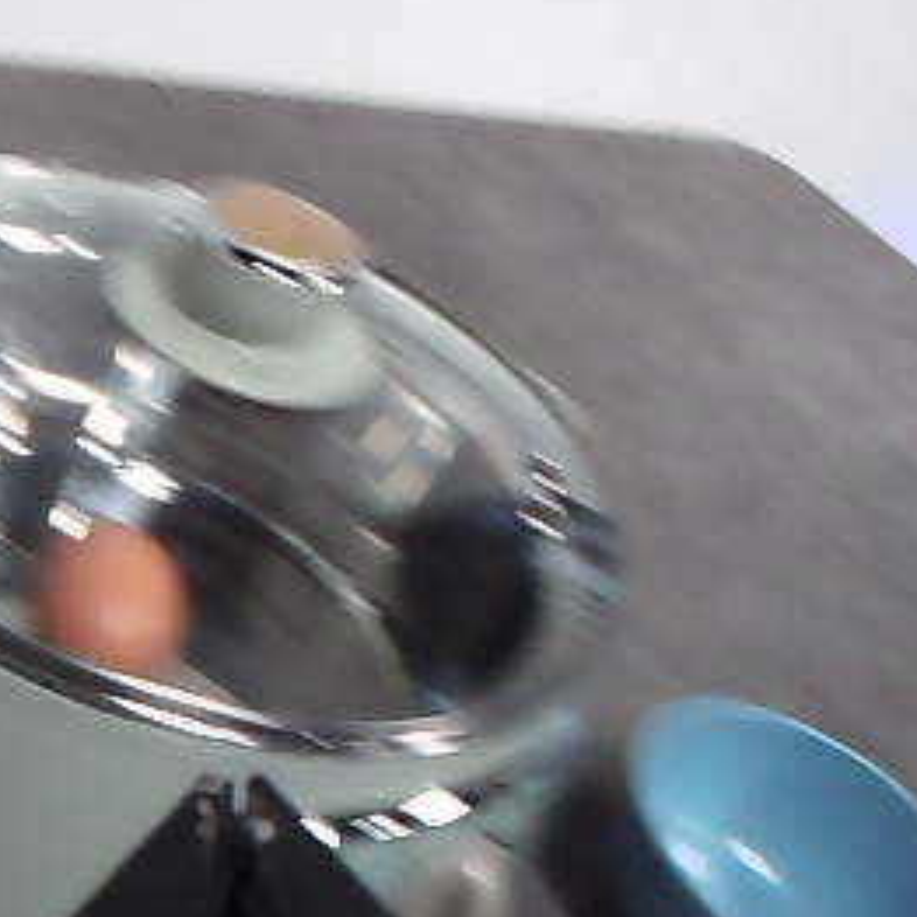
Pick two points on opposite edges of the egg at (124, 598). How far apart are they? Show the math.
Real span ≈ 4.6 cm
Edge pixels: (32, 575), (191, 615)
Span in pixels = sqrt((191 - 32)^2 + (615 - 575)^2) = 164 px
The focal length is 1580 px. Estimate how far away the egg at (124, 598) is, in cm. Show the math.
Depth = focal length * real span / span in pixels = 1580 * 4.6 / 164 = 44.3 cm
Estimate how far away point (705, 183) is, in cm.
111.6
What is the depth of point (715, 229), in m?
1.045
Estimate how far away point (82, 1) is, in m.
0.911
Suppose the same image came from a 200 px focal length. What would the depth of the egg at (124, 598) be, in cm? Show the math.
Depth = focal length * real span / span in pixels = 200 * 4.6 / 164 = 5.6 cm
